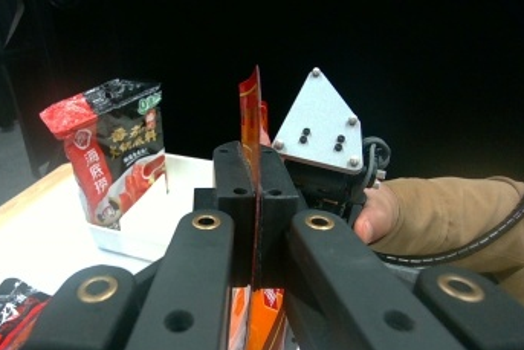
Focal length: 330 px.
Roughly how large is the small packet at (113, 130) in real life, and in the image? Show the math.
Real size ≈ 15.7 cm
Edges: (94, 88), (142, 193)
Size in pixels = √((142 - 94)² + (193 - 88)²) = 115 px
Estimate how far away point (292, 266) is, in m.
0.081
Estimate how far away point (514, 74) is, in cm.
63.1
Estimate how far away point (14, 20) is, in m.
1.264
